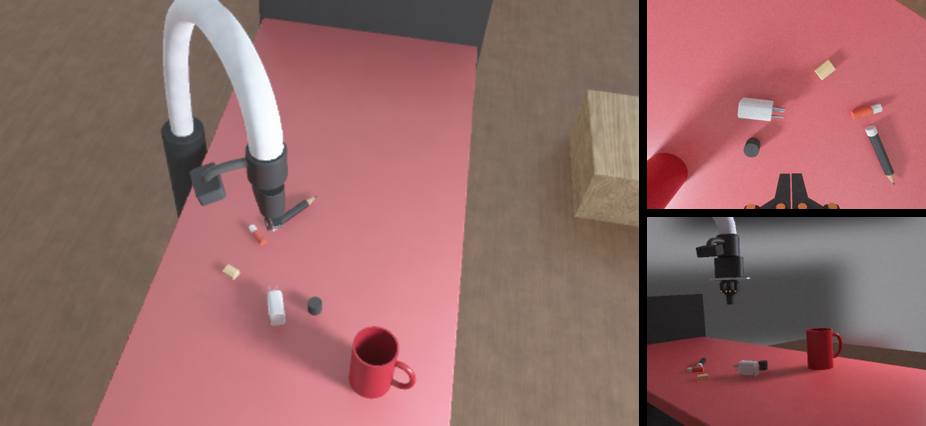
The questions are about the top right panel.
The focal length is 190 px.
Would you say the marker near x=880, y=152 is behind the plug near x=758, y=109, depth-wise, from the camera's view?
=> Yes
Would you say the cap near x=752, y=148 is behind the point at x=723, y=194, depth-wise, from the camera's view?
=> No
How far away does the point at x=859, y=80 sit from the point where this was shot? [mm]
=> 304 mm
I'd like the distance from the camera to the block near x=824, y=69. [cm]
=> 28.7 cm
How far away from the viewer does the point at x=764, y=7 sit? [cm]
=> 27.5 cm
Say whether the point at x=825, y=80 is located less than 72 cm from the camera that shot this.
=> Yes
